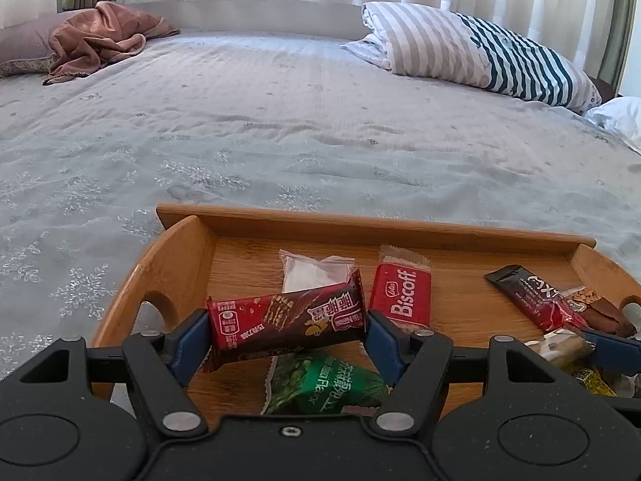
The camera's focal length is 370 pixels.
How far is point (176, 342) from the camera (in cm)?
10.6
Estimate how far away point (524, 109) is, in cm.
77.8
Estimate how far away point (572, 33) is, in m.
1.09
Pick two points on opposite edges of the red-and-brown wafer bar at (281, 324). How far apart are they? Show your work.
Real span ≈ 2.5 cm
Endpoints: (275, 294), (287, 352)
Span in pixels = √((287 − 275)² + (352 − 294)²) = 59 px
